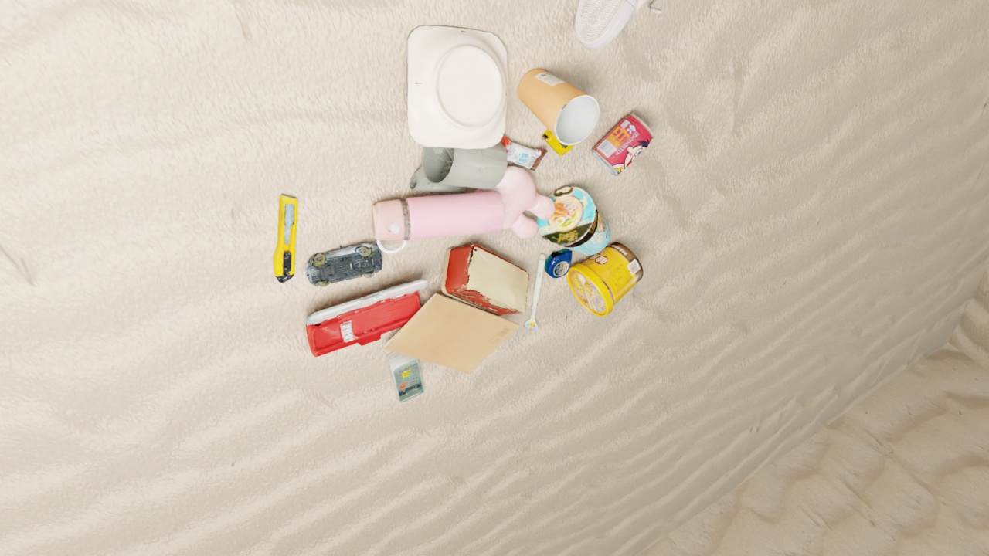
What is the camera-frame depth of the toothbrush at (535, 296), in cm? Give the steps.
Opposite edges: (545, 255), (528, 329)
True span across the line of sight ≈ 15.0 cm
Apparent span = √((545 - 528)² + (329 - 255)²) = 76 px
Focal length ≈ 710 px
Depth = focal length · true span / apparent span = 710 · 15.0 / 76 = 140.1 cm
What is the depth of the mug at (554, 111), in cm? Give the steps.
Opposite edges: (518, 85), (594, 128)
True span across the line of sight ≈ 13.1 cm
Apparent span = √((594 - 518)² + (128 - 85)²) = 87 px
Depth = focal length · true span / apparent span = 710 · 13.1 / 87 = 106.9 cm
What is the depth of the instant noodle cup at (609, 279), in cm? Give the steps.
Opposite edges: (629, 248), (579, 302)
True span across the line of sight ≈ 14.6 cm
Apparent span = √((629 - 579)² + (302 - 248)²) = 74 px
Depth = focal length · true span / apparent span = 710 · 14.6 / 74 = 140.1 cm
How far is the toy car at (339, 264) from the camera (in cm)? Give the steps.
Opposite edges: (305, 272), (382, 256)
True span across the line of sight ≈ 12.1 cm
Apparent span = √((382 - 305)² + (272 - 256)²) = 79 px
Depth = focal length · true span / apparent span = 710 · 12.1 / 79 = 108.7 cm
